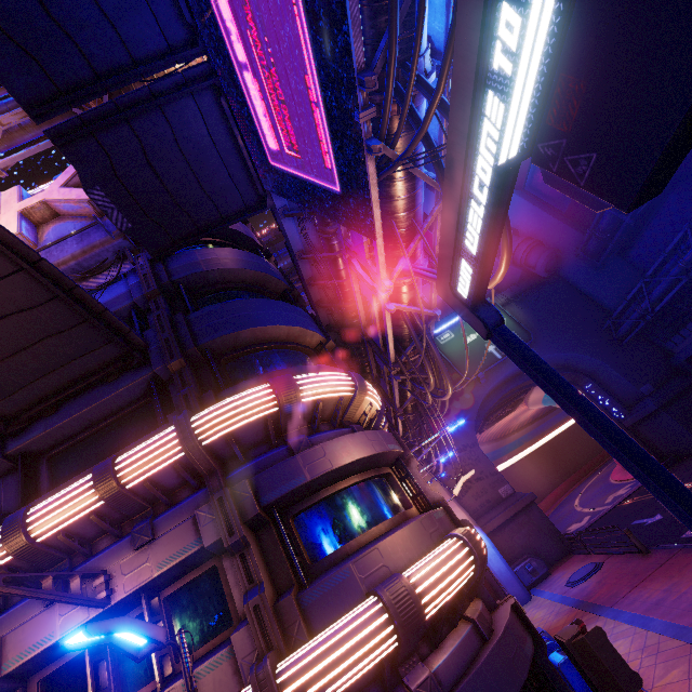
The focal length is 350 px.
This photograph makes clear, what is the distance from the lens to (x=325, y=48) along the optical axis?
562 centimetres

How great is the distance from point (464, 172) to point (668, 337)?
34.5 meters

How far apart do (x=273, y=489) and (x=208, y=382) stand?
3.63m

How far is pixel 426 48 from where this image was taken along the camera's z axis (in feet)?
20.5

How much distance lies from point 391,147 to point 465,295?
13.6 ft

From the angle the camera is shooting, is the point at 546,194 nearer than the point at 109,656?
No

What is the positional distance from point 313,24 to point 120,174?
6.56m

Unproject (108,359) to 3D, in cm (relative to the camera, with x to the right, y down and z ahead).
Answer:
(-632, 36, 921)

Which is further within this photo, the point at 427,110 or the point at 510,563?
the point at 510,563

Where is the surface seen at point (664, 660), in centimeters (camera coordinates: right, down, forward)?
(784, 773, 852)

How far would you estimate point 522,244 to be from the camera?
3281 centimetres

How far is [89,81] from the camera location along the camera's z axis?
7.66 metres

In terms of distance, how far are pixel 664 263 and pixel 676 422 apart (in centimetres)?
1258

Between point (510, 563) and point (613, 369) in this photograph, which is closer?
point (510, 563)

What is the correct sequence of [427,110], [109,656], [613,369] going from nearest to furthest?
[427,110] → [109,656] → [613,369]

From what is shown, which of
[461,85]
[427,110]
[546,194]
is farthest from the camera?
[546,194]

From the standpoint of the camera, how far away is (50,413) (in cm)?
907

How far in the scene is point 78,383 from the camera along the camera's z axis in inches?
363

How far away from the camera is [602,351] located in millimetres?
29781

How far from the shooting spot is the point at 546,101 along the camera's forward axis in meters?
2.19

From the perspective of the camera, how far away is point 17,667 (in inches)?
248

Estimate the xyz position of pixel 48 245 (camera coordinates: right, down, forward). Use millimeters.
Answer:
(-8946, -3004, 10391)

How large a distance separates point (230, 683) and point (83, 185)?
11.2 meters
